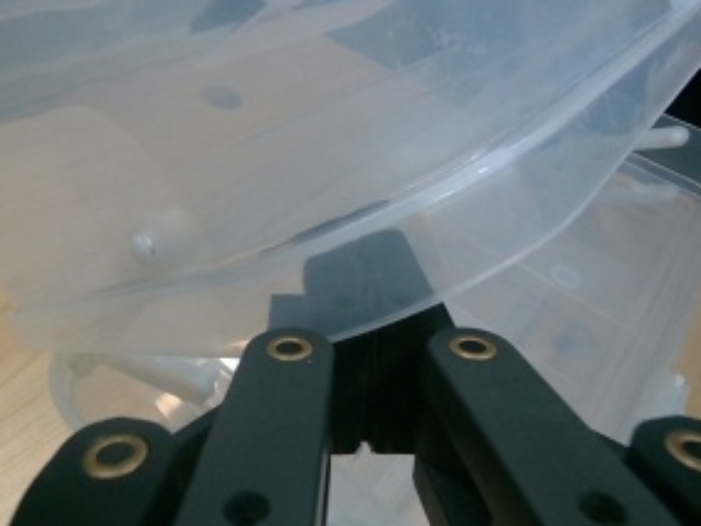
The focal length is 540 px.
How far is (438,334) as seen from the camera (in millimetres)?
80

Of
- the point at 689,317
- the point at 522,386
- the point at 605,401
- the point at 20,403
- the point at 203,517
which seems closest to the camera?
the point at 203,517

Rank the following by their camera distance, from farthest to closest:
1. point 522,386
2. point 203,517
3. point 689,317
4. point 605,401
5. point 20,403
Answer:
point 689,317 → point 605,401 → point 20,403 → point 522,386 → point 203,517

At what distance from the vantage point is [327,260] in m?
0.09

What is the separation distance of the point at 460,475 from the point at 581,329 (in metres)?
0.33

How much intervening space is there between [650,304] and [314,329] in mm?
406

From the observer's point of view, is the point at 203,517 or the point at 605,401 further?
the point at 605,401

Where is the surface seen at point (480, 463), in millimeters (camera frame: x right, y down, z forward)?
(15, 23, 62)

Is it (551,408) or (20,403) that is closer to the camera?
(551,408)

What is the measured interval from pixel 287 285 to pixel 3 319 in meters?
0.30

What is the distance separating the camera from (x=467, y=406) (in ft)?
0.22

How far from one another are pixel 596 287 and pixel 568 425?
0.37 meters

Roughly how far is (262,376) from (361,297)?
0.077 feet

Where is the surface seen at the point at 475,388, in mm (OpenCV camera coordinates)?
(16, 16, 70)

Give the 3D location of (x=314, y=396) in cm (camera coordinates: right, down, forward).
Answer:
(-0.5, 1.7, 6.8)

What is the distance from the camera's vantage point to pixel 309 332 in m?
0.08

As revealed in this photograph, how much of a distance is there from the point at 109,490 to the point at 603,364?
0.37 m

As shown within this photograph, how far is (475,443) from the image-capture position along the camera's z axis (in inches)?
2.51

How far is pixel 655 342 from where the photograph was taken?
1.306 feet

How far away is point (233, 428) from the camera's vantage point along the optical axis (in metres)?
0.06

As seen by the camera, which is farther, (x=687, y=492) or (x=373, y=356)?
(x=373, y=356)

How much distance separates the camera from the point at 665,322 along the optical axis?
0.41 m

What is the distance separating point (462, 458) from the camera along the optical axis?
66mm
